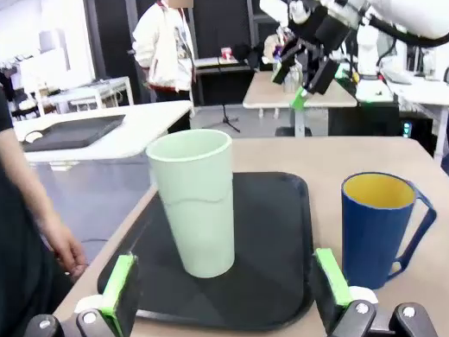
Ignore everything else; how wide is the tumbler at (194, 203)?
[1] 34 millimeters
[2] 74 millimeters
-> 2
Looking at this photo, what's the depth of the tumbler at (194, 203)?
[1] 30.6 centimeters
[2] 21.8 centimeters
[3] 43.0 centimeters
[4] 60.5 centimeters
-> 1
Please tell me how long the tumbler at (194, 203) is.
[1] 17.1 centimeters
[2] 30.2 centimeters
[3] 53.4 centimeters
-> 1
